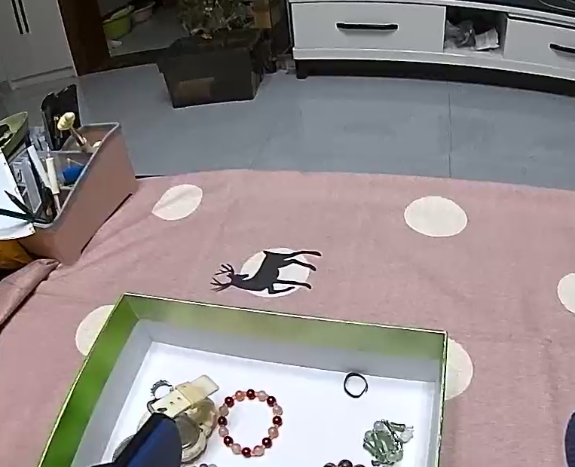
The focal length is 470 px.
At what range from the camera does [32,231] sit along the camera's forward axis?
50.3cm

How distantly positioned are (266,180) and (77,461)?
1.328ft

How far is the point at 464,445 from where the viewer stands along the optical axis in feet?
1.031

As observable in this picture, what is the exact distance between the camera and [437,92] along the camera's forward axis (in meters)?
1.712

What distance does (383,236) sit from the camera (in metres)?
0.504

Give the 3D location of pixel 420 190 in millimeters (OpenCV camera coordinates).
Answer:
(162, -55, 555)

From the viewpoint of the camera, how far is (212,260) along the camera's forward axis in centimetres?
51.3

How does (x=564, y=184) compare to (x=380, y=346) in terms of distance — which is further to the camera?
(x=564, y=184)

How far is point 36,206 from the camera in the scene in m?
0.535

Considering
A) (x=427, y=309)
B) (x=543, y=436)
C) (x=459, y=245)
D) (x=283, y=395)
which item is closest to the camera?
(x=543, y=436)

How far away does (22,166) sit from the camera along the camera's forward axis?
52.6 cm

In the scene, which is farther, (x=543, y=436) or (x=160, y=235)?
(x=160, y=235)

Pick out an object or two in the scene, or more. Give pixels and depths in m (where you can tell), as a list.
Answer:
- black ring [356,385]
- cream watch [181,395]: 0.325 m
- white TV cabinet [518,33]: 1.506 m
- green charm [387,440]: 0.328 m
- green-rimmed white tray [96,364]: 0.351 m
- dark red bead bracelet [252,421]

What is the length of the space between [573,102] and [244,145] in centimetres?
133.6

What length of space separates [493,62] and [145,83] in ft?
5.316

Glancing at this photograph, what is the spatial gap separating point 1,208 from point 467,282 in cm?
54.8

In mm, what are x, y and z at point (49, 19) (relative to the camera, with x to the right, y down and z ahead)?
(-1455, -1267, 2275)

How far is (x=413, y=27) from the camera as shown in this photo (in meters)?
1.620
